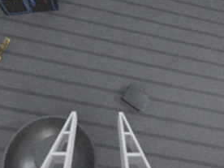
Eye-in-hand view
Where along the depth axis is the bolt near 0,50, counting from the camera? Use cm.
23

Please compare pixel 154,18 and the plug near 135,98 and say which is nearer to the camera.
plug near 135,98

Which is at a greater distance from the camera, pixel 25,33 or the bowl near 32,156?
pixel 25,33

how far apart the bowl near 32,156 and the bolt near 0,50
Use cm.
17

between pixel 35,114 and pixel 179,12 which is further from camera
pixel 179,12

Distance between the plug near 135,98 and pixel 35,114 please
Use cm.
16

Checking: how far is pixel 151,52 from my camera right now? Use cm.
29

